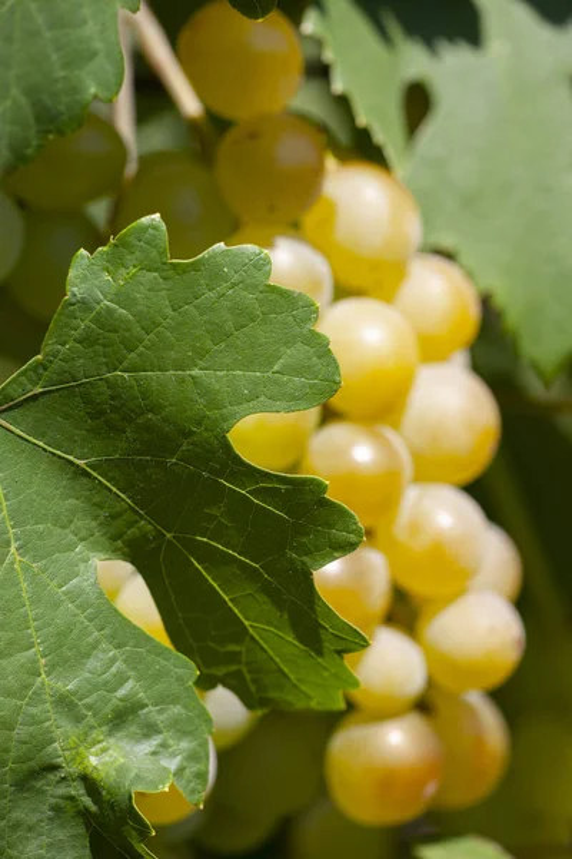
What's the camera's distance to the ripe grape at (x=365, y=228) in cm? Return JSON. -> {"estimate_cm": 20.9}
If you measured from the camera, would pixel (x=315, y=279) or pixel (x=133, y=284) be closer? Return JSON. -> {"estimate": "pixel (x=133, y=284)"}
What's the range from the camera to pixel (x=12, y=453) in cm? Return JSON. -> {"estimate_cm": 17.7}
What's the camera depth reading for pixel (x=426, y=401) in cm? Return JSON. -> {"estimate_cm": 21.0}
I'd like to know the distance between pixel (x=12, y=453) and the ripe grape at (x=365, y=228). Give it in cm. Return JSON. -> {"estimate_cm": 5.5}
